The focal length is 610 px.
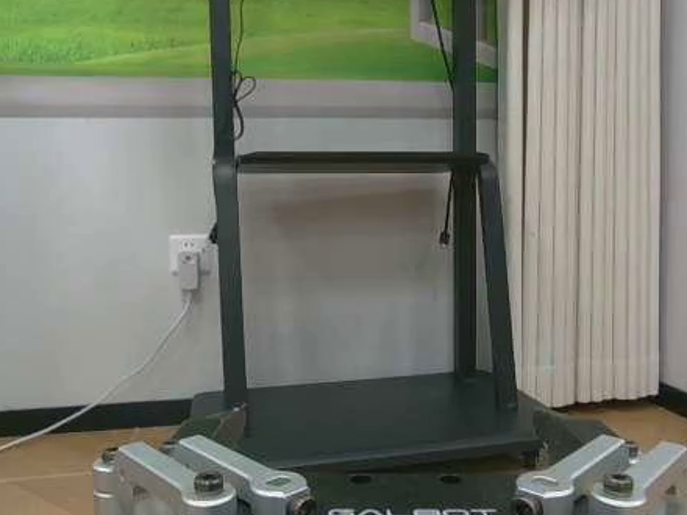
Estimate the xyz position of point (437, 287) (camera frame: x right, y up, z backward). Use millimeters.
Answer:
(228, -75, -1463)

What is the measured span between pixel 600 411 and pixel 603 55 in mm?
803

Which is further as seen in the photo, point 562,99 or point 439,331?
point 439,331

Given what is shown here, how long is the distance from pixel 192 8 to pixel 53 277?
2.133 feet

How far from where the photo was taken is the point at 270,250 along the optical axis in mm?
1394

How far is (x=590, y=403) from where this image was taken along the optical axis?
1.45m

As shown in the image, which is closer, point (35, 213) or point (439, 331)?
point (35, 213)

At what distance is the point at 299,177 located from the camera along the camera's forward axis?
4.549 feet

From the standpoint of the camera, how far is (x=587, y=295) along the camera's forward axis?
1365 mm

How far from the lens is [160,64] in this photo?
4.356ft

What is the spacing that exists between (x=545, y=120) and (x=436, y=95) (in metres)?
0.26

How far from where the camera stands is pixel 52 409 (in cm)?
134.4

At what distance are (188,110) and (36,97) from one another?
1.005ft

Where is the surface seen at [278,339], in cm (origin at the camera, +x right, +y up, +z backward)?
(-14.9, -19.1, -141.1)

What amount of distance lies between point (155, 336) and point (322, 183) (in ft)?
1.67

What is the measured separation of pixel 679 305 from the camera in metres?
1.36

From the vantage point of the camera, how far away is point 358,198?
4.644ft

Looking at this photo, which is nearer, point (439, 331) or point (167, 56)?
point (167, 56)

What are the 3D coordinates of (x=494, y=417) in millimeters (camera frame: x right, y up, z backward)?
(287, -305, -1140)

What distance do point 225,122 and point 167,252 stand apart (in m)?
0.33

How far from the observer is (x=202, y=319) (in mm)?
1383
